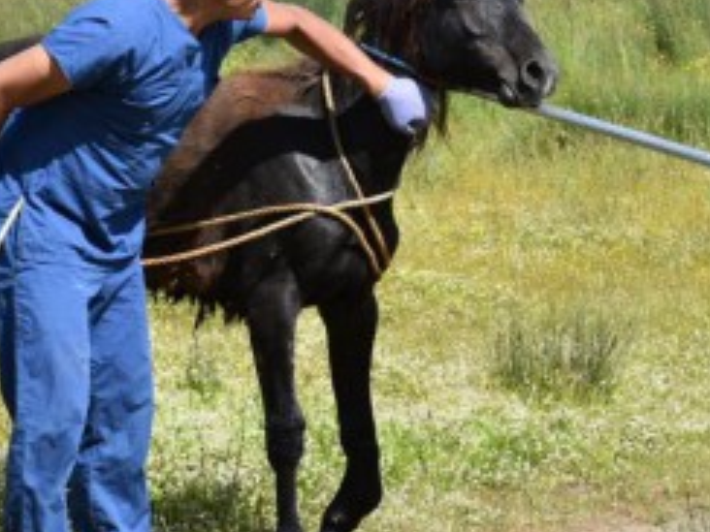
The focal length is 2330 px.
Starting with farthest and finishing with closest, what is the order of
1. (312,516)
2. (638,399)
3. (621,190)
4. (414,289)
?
(621,190), (414,289), (638,399), (312,516)

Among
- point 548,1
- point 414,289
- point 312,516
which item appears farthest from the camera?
point 548,1

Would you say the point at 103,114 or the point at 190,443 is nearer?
the point at 103,114

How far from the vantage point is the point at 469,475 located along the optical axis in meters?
8.74

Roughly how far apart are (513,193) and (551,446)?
4913 mm

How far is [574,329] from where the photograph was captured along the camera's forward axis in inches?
398

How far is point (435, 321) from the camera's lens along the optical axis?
11292mm

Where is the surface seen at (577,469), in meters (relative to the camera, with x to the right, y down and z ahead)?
(0.86, 0.78, 8.94)

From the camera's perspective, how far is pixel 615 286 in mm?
11997

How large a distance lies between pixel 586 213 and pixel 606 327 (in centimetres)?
317

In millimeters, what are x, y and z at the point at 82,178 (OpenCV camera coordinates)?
(-736, -237, 6432)

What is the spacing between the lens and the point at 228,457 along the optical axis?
28.5 ft

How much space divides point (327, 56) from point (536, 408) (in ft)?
10.4

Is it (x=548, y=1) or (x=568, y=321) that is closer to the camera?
(x=568, y=321)

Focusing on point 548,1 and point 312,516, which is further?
point 548,1

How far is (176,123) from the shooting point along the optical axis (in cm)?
654

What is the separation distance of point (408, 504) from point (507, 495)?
485mm

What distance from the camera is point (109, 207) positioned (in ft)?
21.3

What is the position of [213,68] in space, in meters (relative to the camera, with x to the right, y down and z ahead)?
(-0.40, -0.56, 6.69)

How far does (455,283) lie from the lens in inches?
468

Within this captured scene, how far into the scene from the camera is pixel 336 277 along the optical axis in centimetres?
714

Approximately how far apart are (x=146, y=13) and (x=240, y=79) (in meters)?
1.25

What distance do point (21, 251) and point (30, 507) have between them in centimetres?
71
